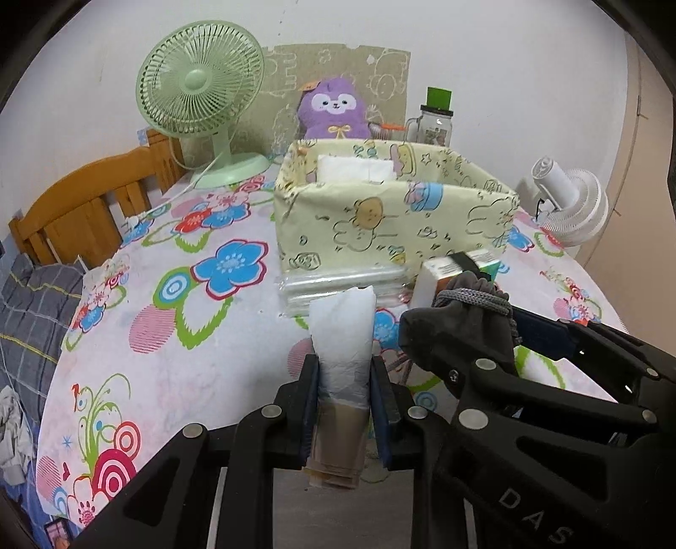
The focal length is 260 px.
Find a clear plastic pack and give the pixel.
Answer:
[342, 287]

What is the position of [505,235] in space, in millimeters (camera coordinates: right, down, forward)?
(149, -54, 196)

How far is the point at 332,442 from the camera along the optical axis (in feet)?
0.30

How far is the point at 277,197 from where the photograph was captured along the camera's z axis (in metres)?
0.16

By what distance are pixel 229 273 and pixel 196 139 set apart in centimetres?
50.0

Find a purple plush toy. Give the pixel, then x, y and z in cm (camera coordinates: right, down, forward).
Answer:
[332,112], at (-1.7, -36.2, 42.2)

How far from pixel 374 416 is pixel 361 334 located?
1.59 inches

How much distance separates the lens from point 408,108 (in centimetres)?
51.2

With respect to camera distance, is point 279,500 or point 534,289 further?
point 534,289

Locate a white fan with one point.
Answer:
(571,201)

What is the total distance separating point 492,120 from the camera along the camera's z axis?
20.83 inches

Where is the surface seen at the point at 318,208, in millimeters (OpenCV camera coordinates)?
(-15, -57, 162)

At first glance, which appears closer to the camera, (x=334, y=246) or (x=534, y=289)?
(x=334, y=246)

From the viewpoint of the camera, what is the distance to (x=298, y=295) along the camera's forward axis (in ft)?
0.65

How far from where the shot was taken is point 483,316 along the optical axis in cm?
10.5

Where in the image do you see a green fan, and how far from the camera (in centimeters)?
(201, 95), 26.6 centimeters

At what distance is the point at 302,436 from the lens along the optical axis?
68 mm

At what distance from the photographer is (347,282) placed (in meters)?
0.20

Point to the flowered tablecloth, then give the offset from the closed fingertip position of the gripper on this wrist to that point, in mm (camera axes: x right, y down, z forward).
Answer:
(178, 304), offset (-157, -26, 85)

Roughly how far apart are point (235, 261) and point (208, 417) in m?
0.17

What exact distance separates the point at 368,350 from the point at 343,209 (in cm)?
9.6

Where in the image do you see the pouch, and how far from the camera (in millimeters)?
[459,334], 98 millimeters

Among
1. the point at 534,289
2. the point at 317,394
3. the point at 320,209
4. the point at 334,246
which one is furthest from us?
the point at 534,289
